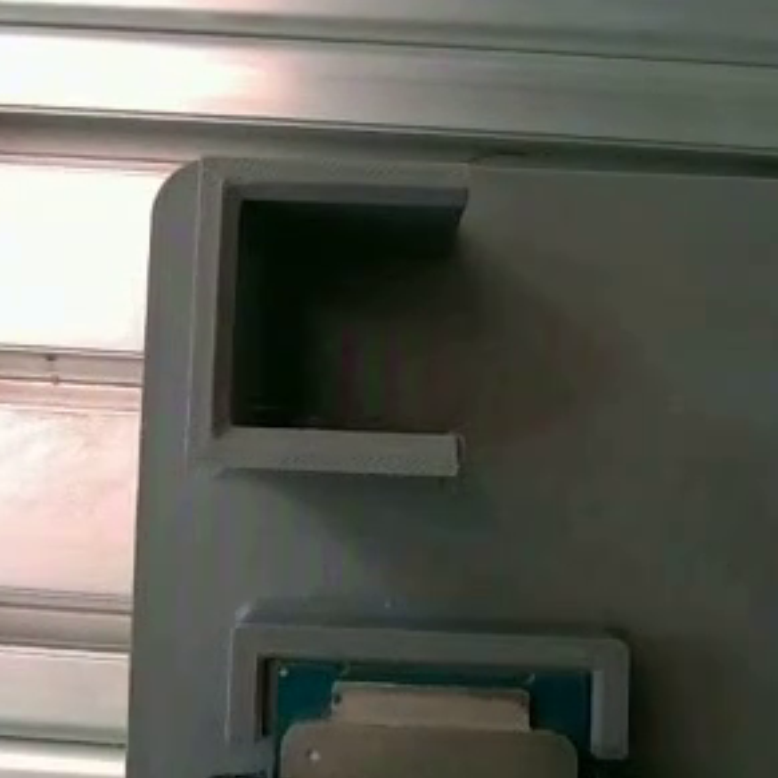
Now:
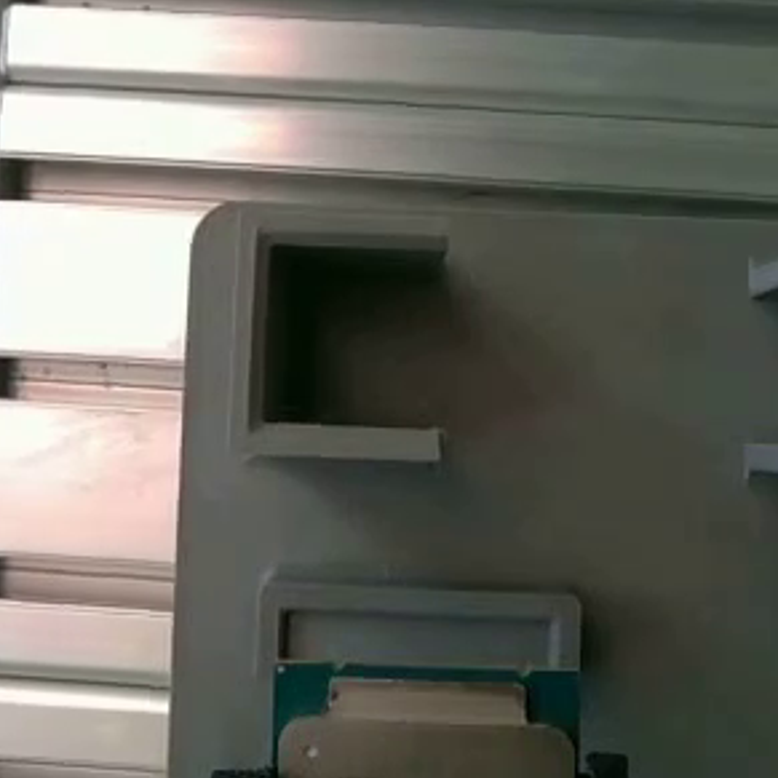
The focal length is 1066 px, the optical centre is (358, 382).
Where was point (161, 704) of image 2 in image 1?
[115, 765]
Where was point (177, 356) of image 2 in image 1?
[136, 346]
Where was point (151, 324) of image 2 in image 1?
[105, 308]
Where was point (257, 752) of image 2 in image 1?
out of view
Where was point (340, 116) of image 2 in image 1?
[330, 58]
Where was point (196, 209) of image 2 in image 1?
[158, 171]
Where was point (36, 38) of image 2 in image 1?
out of view
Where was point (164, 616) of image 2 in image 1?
[120, 659]
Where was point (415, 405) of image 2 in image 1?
[423, 404]
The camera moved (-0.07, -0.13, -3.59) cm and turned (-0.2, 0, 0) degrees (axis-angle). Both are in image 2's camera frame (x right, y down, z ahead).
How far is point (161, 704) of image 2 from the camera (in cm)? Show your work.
Match in image 1: (115, 765)
Lens distortion: small
With the camera's turn undone = (115, 765) rotated by (0.2, 0, 0) degrees = (115, 761)
Disparity in y = 761 − 704 = 57 px
Pixels from centre = 761 − 382 = 379 px
Depth = (focal length × move down − pixels from centre × move ahead) / disparity = (1066 × (-0.13) − 379 × (-3.59)) / 57 = (-138.58 − (-1360.61)) / 57 = 1222.03 / 57 = 21.4 cm
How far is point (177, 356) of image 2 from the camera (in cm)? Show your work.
Match in image 1: (136, 346)
Lens distortion: small
With the camera's turn undone = (136, 346) rotated by (0.2, 0, 0) degrees = (136, 342)
Disparity in x = 136 − 177 = -41 px
Pixels from centre = 136 − 358 = -222 px
Depth = (focal length × move right − pixels from centre × move ahead) / disparity = (1066 × (-0.07) − (-222) × (-3.59)) / (-41) = (-74.62 − 796.98) / (-41) = -871.6 / (-41) = 21.3 cm
